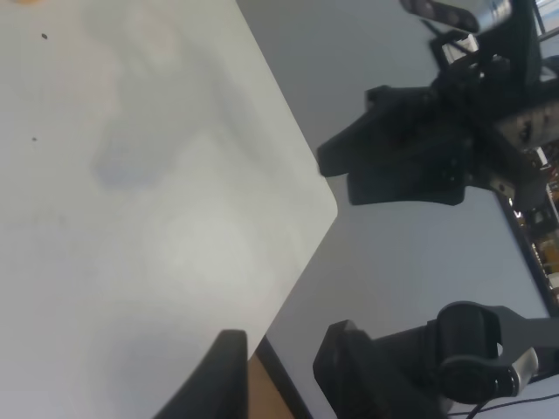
Question: Let me know the depth of the spot at pixel (28, 282). In centimeters, please. Use a full sentence.
Answer: The spot at pixel (28, 282) sits 29.8 cm from the camera.

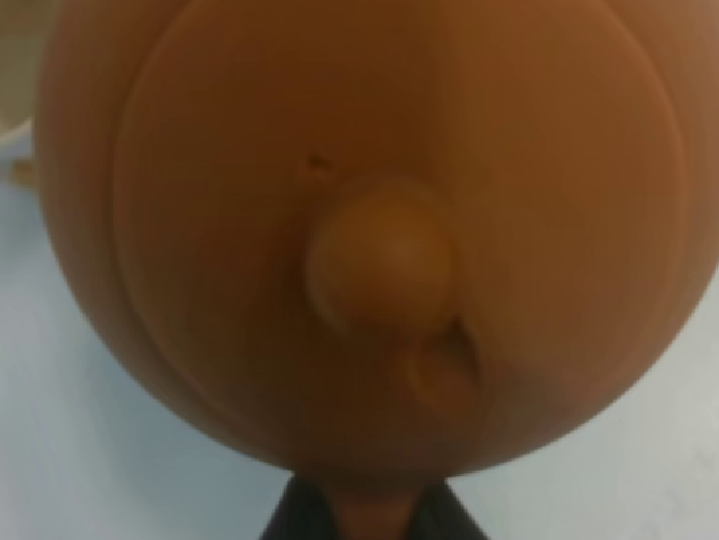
Question: Let me know the depth of the spot at pixel (150, 413). In centimeters, please. Use a full sentence.
Answer: The spot at pixel (150, 413) sits 24.4 cm from the camera.

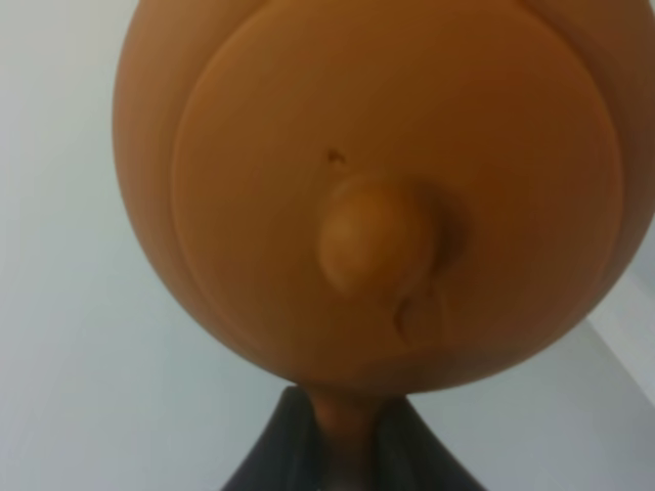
Question: Let me know the depth of the spot at pixel (66, 351). In centimeters, please. Use a full sentence.
Answer: The spot at pixel (66, 351) sits 28.5 cm from the camera.

